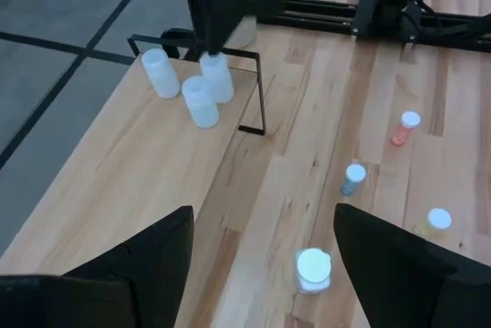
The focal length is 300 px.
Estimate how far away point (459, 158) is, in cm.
47.0
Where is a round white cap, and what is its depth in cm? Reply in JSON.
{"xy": [313, 262], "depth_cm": 34.7}
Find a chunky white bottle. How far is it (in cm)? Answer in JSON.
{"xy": [200, 103], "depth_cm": 34.0}
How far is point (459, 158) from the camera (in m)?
0.471
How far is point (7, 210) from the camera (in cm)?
145.6
